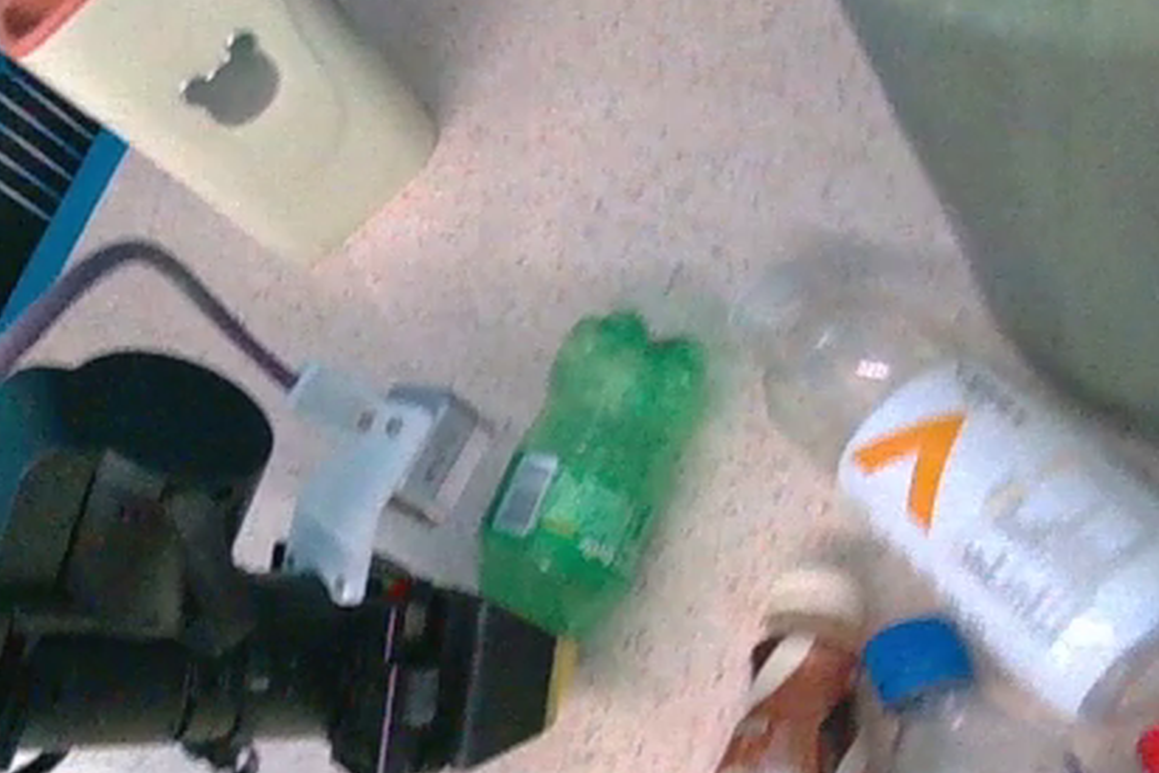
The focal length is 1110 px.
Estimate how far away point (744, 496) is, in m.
0.431
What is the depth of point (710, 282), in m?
0.480
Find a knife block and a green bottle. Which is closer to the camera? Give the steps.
Knife block: at (212, 46), depth: about 51.4 cm
Green bottle: at (592, 482), depth: about 41.1 cm
Depths: 41.1 < 51.4
Closer: green bottle
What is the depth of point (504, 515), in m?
0.412
